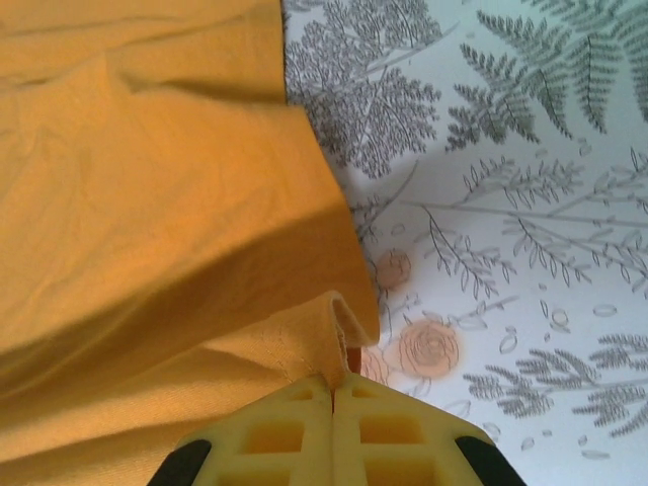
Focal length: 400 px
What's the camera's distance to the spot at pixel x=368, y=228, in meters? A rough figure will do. From the lens, the spot at pixel x=368, y=228 is about 0.20 meters away.
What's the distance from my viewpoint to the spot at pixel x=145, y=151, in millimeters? Along the camera's viewing axis, the spot at pixel x=145, y=151 is 241 millimeters out.
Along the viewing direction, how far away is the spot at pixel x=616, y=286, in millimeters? The camera is separated from the spot at pixel x=616, y=286 by 158 millimeters.
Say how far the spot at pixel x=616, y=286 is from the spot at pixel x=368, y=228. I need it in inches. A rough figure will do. From the spot at pixel x=616, y=286 to the spot at pixel x=368, y=228 it is 4 inches.
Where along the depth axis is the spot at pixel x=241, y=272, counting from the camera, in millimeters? Seen from the camera, the spot at pixel x=241, y=272 lies at a depth of 212 millimeters.
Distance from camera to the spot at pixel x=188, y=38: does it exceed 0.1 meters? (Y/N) Y
